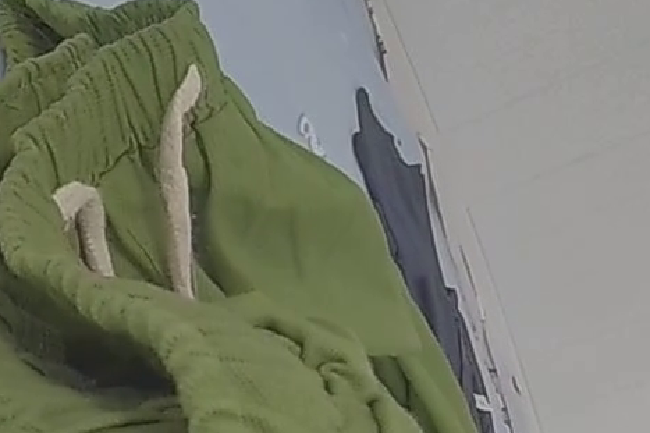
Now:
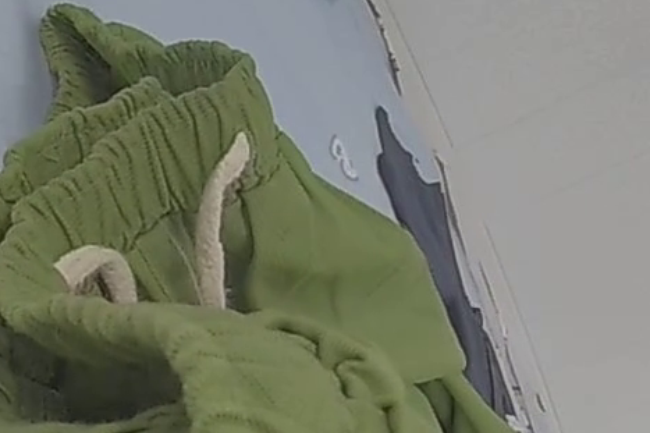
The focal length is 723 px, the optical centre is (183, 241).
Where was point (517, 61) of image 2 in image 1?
[503, 47]
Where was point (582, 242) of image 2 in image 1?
[562, 228]
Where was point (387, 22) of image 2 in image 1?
[377, 6]
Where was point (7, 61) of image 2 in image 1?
out of view
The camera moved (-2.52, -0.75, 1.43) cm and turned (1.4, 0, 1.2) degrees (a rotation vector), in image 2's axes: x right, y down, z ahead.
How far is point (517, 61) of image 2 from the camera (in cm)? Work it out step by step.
Match in image 1: (503, 47)
Lens distortion: too large to triangulate
Depth by eye ≈ 107.4 cm
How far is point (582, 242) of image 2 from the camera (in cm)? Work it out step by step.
Match in image 1: (562, 228)
Lens distortion: too large to triangulate
Depth by eye ≈ 95.4 cm
